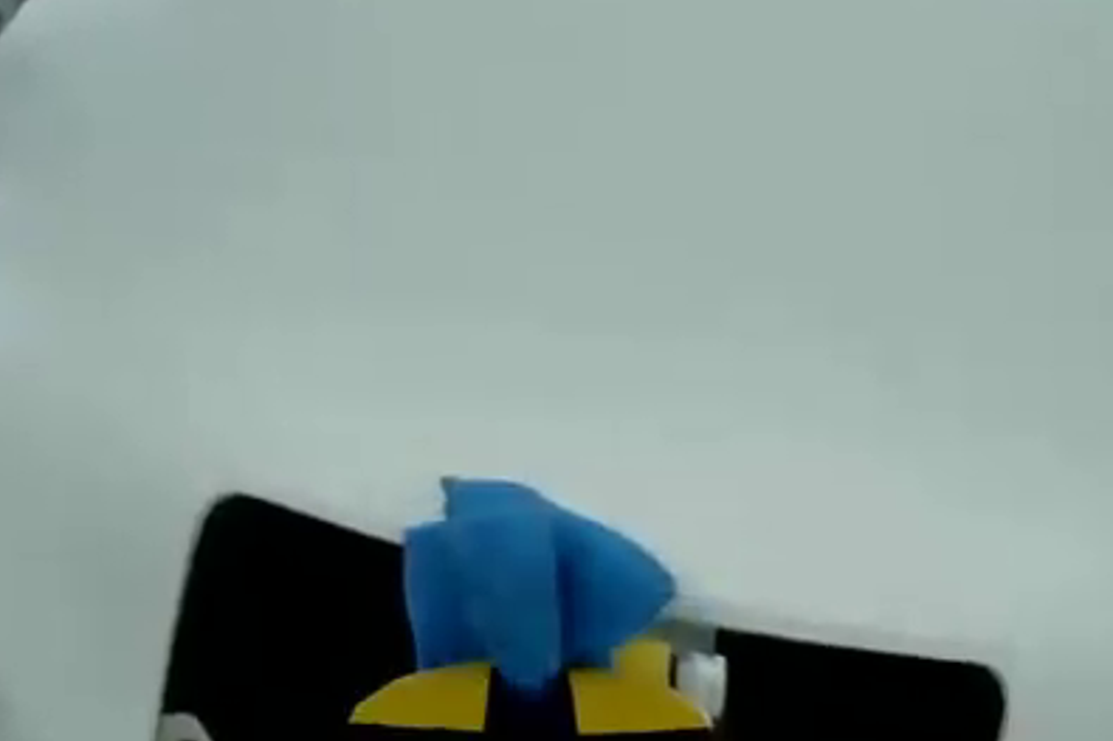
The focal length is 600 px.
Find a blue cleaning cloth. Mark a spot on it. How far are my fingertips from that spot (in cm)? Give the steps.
Where the fingertips would meet: at (551, 639), depth ≈ 12.8 cm
Blue cleaning cloth: at (519, 581), depth ≈ 11.0 cm
Forward = object depth - fingertip depth = 11.0 - 12.8 = -1.8 cm
Right of the fingertips ≈ -0.8 cm
Down from the fingertips ≈ -2.0 cm
Straight-line distance = √(forward² + right² + down²) = √((-1.8)² + (-0.8)² + (-2.0)²) = 2.8 cm
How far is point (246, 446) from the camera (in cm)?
17.1
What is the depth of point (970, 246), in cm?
14.3
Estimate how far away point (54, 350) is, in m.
0.206
